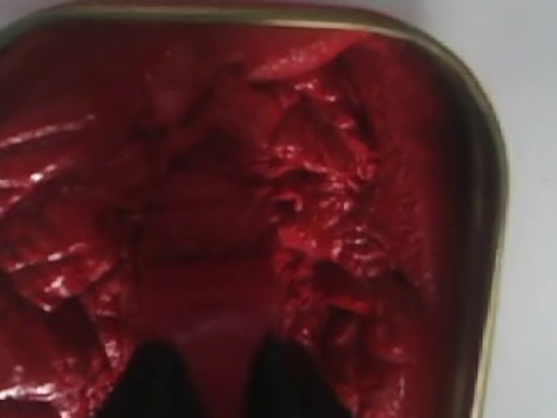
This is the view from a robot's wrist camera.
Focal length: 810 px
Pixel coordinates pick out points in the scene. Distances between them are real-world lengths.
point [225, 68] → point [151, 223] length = 2.5 centimetres.
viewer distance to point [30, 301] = 11.8 centimetres.
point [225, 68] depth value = 11.6 centimetres.
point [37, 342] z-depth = 11.9 centimetres.
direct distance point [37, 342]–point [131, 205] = 2.5 centimetres.
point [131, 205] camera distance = 11.8 centimetres.
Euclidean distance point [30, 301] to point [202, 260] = 2.7 centimetres.
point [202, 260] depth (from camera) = 11.3 centimetres.
